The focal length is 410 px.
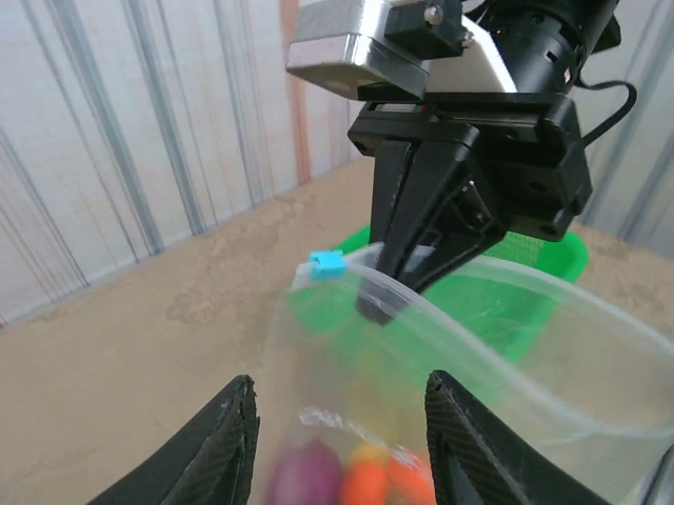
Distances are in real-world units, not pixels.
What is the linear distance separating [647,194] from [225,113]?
2.469 ft

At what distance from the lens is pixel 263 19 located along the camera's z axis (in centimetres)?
69.3

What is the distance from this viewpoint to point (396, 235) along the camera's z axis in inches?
6.79

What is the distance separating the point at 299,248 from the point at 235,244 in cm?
11.8

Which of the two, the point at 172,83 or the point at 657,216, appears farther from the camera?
the point at 657,216

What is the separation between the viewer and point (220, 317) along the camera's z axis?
60.2 centimetres

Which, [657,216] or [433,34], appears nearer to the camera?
[433,34]

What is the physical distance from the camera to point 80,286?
2.224 feet

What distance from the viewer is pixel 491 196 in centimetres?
18.1

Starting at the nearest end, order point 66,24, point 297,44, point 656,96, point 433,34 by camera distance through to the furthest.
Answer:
point 433,34
point 297,44
point 66,24
point 656,96

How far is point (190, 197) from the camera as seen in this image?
746 mm

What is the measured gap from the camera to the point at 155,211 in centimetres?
71.3

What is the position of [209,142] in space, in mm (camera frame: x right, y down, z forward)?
(-219, -190, 725)

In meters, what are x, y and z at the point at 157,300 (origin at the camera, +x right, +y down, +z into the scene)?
(-0.270, 0.078, 0.630)

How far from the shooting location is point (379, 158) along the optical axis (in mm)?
188

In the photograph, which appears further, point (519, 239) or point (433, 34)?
point (519, 239)

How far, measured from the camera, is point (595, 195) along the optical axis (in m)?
0.775

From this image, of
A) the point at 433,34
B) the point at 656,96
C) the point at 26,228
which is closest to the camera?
the point at 433,34

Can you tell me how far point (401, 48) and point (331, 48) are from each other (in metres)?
0.024

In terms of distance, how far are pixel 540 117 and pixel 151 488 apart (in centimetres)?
15.8

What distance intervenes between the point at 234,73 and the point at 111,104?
20.9 cm

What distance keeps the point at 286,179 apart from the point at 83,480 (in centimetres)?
62.8

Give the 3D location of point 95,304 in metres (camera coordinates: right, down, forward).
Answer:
(-0.366, 0.084, 0.628)
